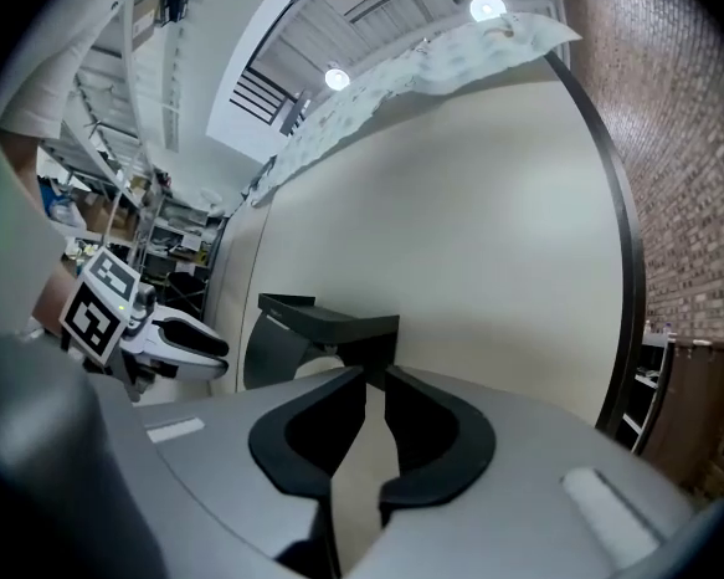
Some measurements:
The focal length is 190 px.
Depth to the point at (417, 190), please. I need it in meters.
Maybe 0.224 m.

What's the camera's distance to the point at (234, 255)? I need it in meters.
The point at (234, 255) sits about 1.060 m away.

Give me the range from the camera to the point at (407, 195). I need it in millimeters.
The depth is 234 mm.

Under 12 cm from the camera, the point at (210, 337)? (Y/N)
N

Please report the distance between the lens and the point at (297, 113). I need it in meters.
That's 2.262 m.

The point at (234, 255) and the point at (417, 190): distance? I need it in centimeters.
I'd say 122.4 cm.

